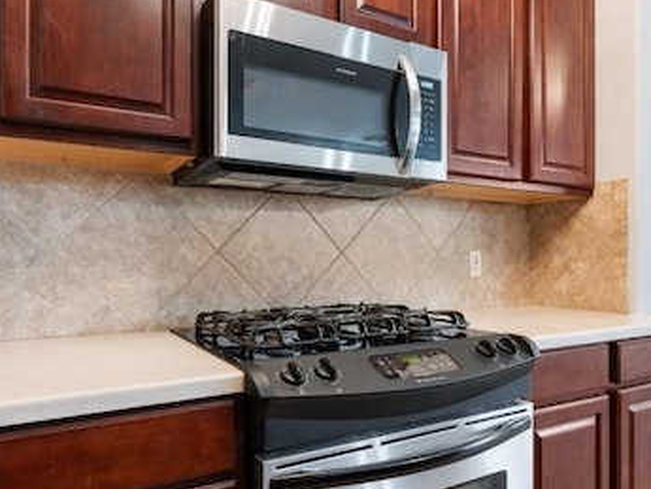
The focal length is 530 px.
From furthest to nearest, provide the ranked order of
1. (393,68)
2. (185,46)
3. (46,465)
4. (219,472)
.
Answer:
(393,68)
(185,46)
(219,472)
(46,465)

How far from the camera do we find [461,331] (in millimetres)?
1522

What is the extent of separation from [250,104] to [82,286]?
70 centimetres

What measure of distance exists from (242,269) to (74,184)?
568 millimetres

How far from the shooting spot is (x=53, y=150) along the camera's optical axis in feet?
4.27

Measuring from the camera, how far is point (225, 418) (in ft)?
3.40

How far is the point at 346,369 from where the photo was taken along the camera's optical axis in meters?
1.14

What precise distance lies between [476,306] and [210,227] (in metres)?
1.27

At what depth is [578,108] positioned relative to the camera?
224 cm

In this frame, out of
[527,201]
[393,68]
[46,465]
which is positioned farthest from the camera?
[527,201]

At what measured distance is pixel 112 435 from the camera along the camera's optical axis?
907 millimetres

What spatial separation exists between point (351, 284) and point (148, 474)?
115 cm

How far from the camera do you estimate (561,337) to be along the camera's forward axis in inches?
64.5

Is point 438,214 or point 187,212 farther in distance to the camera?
point 438,214

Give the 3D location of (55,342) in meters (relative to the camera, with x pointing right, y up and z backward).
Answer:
(-0.72, -0.26, -1.35)

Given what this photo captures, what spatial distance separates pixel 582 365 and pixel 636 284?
26.2 inches

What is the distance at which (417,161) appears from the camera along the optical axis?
166cm

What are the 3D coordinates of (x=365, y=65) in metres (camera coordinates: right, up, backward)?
(0.11, 0.51, -1.54)

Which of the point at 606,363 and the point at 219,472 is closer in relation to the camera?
the point at 219,472

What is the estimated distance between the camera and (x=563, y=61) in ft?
7.17

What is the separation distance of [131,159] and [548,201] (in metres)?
1.83

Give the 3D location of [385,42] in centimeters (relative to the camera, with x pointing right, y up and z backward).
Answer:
(17, 59, -158)

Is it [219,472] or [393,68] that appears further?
[393,68]
